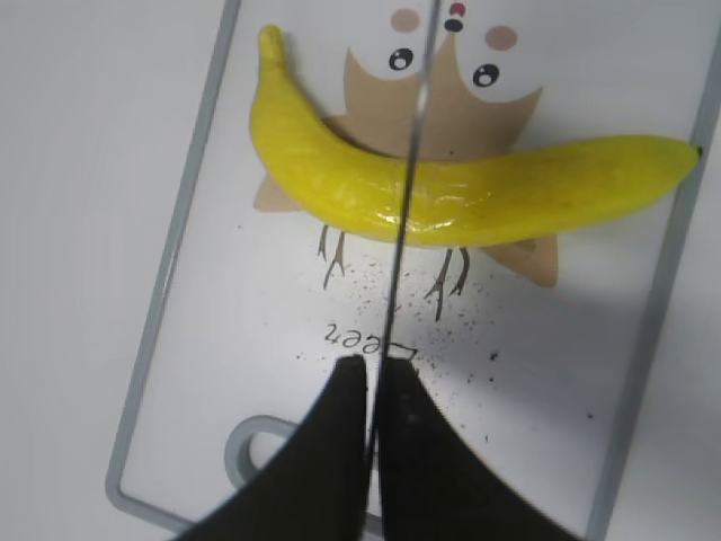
Report the depth value at the thin blade at (410,169). Report lengths in cm.

The thin blade at (410,169) sits about 21.4 centimeters away.

does the surface at (117,251) sit further than 70 centimeters away from the lens
Answer yes or no.

No.

The banana at (472,192) or the surface at (350,313): which one is farther away from the camera?

The surface at (350,313) is deeper.

